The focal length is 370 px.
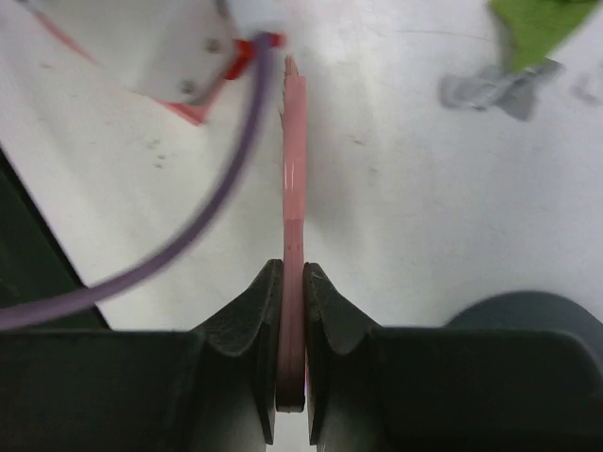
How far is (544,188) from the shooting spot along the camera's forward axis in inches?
11.05

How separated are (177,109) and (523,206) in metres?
0.273

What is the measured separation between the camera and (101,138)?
279mm

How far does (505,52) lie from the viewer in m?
0.242

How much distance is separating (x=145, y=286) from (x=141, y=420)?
33.4 cm

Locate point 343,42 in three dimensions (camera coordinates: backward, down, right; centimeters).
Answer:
(-24.5, -12.1, 2.9)

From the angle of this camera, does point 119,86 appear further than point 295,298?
Yes

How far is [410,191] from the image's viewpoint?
0.286m

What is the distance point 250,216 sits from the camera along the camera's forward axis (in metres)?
0.301

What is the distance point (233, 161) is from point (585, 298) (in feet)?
1.124

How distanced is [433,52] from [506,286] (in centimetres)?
20.5

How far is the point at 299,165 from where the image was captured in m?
0.147

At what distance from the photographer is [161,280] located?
1.085 feet

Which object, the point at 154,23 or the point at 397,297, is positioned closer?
the point at 154,23

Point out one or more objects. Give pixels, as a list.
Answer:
- purple cable (195, 225)

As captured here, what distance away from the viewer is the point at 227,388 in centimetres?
4.2

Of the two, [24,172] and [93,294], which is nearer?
[93,294]

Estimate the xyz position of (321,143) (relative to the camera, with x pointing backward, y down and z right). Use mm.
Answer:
(-273, -60, 16)
